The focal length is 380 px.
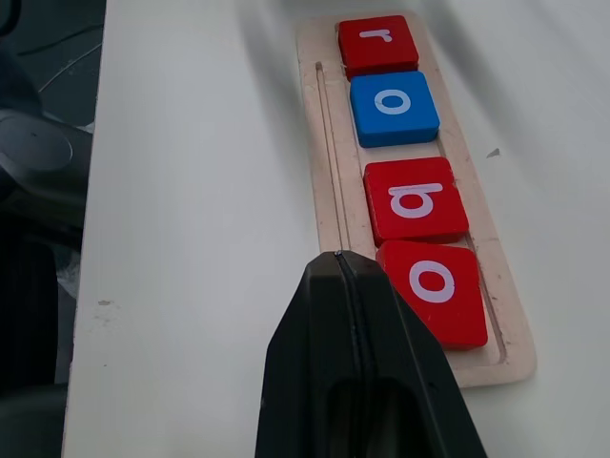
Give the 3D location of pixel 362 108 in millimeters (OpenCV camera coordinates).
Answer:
(24, -47, 145)

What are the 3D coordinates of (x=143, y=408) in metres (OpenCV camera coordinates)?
(-0.050, 0.057, 0.119)

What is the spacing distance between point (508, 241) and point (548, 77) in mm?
88

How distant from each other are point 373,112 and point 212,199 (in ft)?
0.234

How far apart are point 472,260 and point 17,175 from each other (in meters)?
0.329

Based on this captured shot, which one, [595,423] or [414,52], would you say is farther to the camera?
[414,52]

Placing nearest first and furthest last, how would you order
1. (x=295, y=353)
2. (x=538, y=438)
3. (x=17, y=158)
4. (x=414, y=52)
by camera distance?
(x=295, y=353), (x=538, y=438), (x=414, y=52), (x=17, y=158)

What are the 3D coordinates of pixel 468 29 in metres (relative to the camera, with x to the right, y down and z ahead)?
(0.082, -0.098, 0.183)

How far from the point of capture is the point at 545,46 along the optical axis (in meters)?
0.177

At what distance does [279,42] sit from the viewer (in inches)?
7.16

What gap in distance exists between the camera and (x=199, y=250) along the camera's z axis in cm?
14.1

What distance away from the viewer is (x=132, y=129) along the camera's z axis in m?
0.165

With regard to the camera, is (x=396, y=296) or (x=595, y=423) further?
(x=595, y=423)

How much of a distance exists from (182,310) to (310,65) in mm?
114

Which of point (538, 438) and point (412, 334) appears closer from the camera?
point (412, 334)

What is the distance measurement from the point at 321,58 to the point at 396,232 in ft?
0.289

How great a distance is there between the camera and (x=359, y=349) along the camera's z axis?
0.063 m

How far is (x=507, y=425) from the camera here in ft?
0.369

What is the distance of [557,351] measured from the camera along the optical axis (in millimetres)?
121

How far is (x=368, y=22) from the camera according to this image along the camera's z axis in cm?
16.5

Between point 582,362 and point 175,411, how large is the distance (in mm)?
131

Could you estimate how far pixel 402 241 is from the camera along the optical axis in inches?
4.82

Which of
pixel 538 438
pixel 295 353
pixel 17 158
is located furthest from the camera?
pixel 17 158
